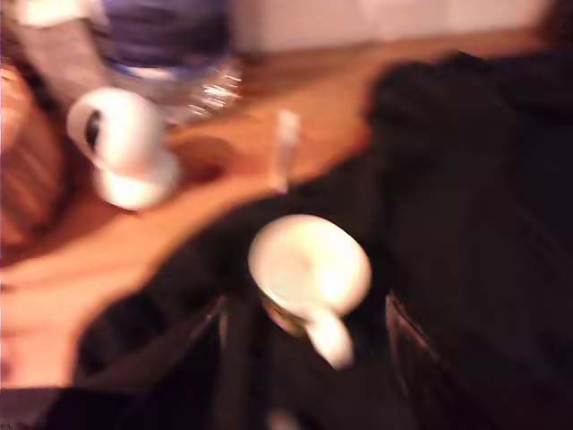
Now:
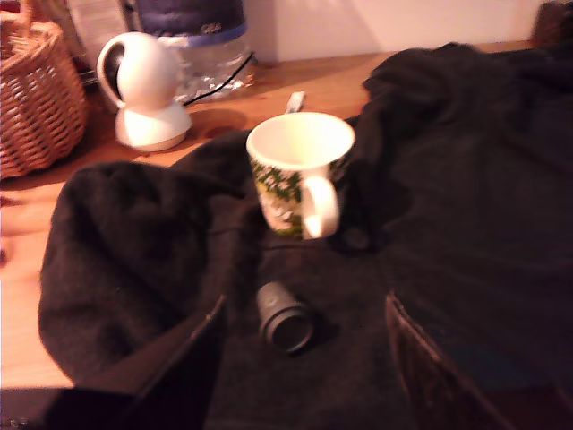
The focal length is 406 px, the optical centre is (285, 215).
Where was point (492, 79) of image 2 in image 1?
[495, 122]
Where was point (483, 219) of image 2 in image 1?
[474, 318]
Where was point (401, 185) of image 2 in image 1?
[399, 269]
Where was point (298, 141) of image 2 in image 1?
[306, 258]
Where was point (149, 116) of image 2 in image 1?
[137, 179]
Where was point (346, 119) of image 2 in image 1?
[344, 163]
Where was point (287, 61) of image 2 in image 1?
[274, 52]
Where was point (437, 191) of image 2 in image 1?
[433, 278]
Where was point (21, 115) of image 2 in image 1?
out of view
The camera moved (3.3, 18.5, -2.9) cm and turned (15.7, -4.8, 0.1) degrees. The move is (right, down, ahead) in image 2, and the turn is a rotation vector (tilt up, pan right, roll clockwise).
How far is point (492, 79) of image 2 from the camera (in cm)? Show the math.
Match in image 1: (495, 122)
Lens distortion: small
With the camera's turn undone = (495, 122) rotated by (-15.7, 4.8, -0.1) degrees = (534, 233)
Disparity in y = 233 - 79 = 154 px
Pixels from centre = 233 - 215 = 18 px
Depth = (focal length * move down - pixels from centre * move ahead) / disparity = (406 * 18.5 - 18 * (-2.9)) / 154 = (7511 - (-52.2)) / 154 = 7563.2 / 154 = 49.1 cm
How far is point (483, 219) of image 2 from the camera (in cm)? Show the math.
Match in image 1: (474, 318)
Lens distortion: small
With the camera's turn undone = (474, 318) rotated by (-15.7, 4.8, -0.1) degrees = (544, 457)
Disparity in y = 457 - 219 = 238 px
Pixels from centre = 457 - 215 = 242 px
Depth = (focal length * move down - pixels from centre * move ahead) / disparity = (406 * 18.5 - 242 * (-2.9)) / 238 = (7511 - (-701.8)) / 238 = 8212.8 / 238 = 34.5 cm
